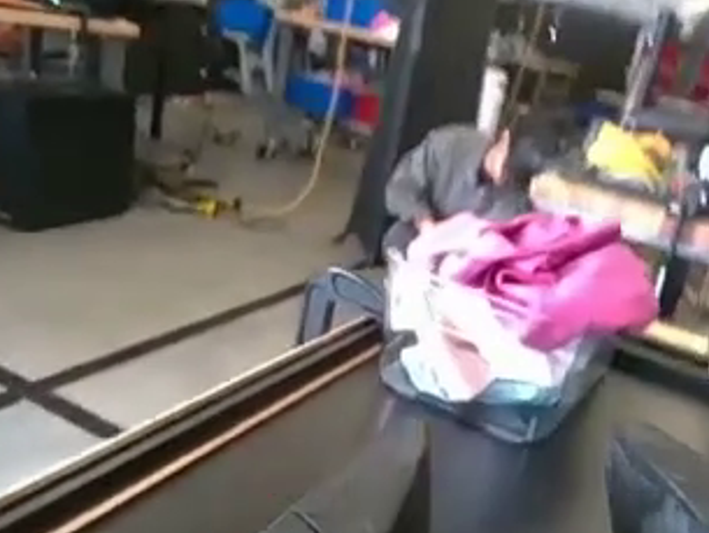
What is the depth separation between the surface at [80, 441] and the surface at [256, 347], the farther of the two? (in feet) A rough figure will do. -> 2 feet
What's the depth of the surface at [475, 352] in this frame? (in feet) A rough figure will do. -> 2 feet
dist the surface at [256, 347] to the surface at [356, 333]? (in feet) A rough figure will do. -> 7 feet
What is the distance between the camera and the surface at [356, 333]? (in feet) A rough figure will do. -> 2 feet
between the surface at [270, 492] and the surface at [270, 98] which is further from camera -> the surface at [270, 98]
